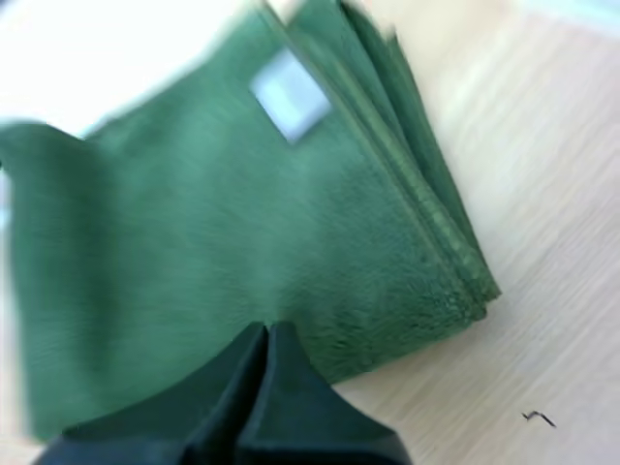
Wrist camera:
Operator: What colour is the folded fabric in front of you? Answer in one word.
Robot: Green
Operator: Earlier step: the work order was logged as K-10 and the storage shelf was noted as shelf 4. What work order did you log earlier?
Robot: K-10
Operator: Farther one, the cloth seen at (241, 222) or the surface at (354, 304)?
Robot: The cloth seen at (241, 222).
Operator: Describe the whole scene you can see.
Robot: A folded green cloth with a small pale tag lies on a light wood-look surface. Dark gripper fingers reach in from the bottom edge of the view, and there is a small dark squiggly mark on the surface at the lower right.
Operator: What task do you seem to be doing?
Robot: Folding or picking up a cloth
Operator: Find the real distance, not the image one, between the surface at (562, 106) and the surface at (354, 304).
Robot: Around 11.7 centimeters.
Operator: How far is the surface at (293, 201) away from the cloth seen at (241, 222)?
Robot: Around 2.6 centimeters.
